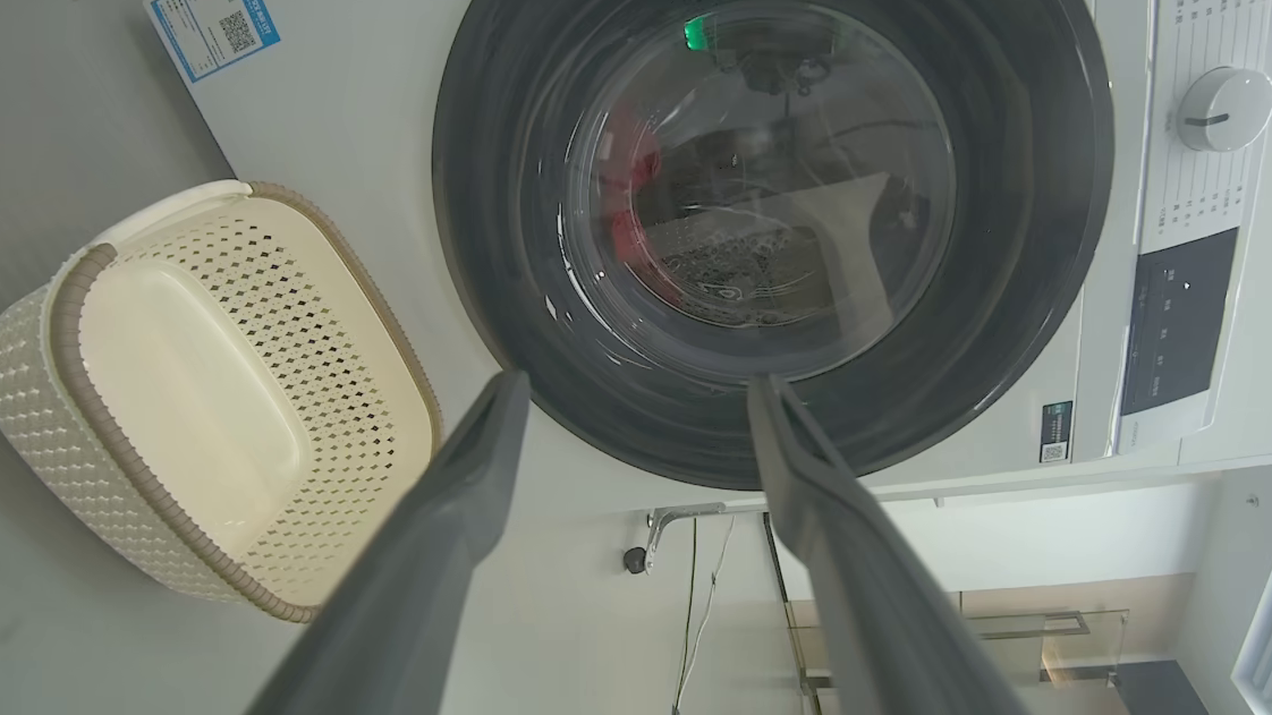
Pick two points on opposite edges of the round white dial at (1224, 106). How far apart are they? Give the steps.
Real size ≈ 5.4 cm
Edge pixels: (1220, 152), (1228, 67)
Size in pixels = √((1228 − 1220)² + (152 − 67)²) = 85 px
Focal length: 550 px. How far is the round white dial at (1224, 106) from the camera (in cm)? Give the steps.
Distance from the camera = focal length × real size ÷ size in pixels = 550 × 5.4 ÷ 85 = 34.9 cm
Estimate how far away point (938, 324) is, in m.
0.422
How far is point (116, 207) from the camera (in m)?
0.419
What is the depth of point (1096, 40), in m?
0.307
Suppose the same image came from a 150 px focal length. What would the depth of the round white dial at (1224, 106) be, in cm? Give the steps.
Distance from the camera = focal length × real size ÷ size in pixels = 150 × 5.4 ÷ 85 = 9.5 cm
